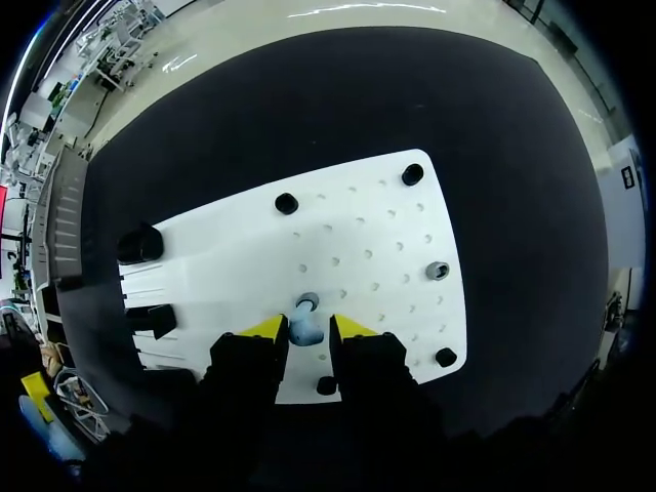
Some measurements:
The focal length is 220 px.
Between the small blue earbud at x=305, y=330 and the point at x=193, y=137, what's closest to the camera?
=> the small blue earbud at x=305, y=330
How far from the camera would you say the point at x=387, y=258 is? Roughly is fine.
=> 12 cm
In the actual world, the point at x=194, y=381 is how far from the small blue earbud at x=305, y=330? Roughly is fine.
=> 13 cm
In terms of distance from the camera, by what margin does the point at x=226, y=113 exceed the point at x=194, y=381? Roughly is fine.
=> 3 cm
